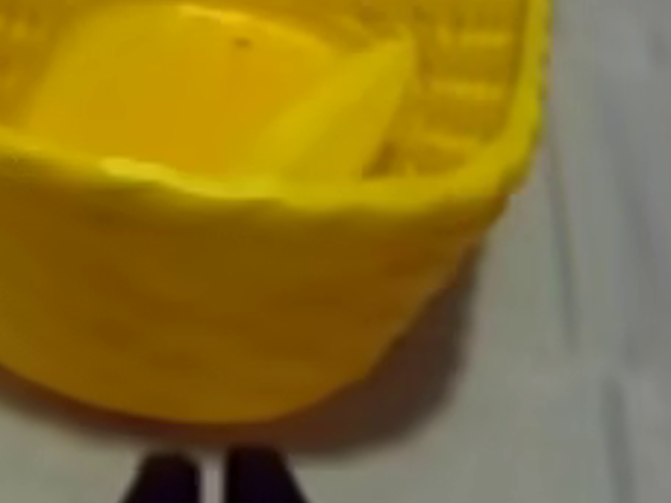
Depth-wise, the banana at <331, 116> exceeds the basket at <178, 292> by 135 mm.
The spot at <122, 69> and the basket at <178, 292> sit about 174 mm from each other.
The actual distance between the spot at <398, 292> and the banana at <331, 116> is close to 133 mm.
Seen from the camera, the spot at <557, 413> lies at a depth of 338 mm.
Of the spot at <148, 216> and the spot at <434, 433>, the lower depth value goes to the spot at <148, 216>.
